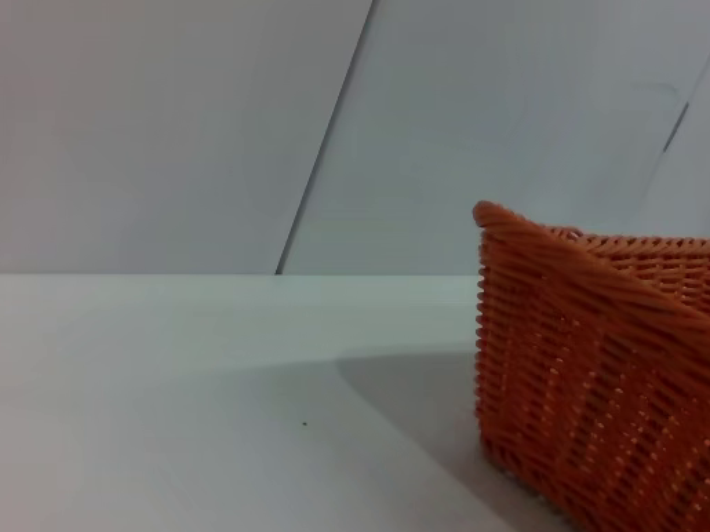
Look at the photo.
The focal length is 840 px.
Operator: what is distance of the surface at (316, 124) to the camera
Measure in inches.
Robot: Close to 17.5 in.
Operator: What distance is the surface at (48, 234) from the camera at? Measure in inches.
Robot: 14.6 in.
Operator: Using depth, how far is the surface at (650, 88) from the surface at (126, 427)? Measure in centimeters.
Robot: They're about 49.3 cm apart.
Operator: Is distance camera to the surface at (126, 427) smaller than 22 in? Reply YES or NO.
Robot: YES
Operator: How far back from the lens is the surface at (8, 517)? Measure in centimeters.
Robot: Depth: 22.8 cm.
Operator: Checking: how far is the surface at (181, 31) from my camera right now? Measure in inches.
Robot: It's about 14.5 in away.
